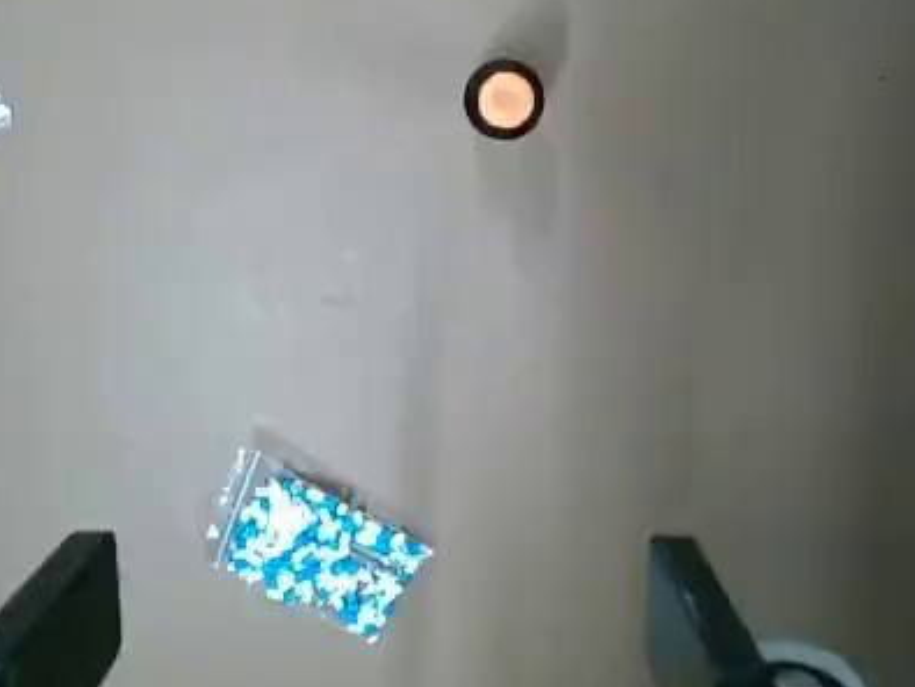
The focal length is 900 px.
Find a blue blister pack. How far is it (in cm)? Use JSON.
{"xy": [319, 541], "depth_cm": 61.3}
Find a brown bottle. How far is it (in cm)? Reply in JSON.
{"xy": [502, 100], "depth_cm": 47.4}
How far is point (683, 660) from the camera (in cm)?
11.6
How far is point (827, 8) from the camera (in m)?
0.55
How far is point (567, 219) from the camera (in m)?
0.58
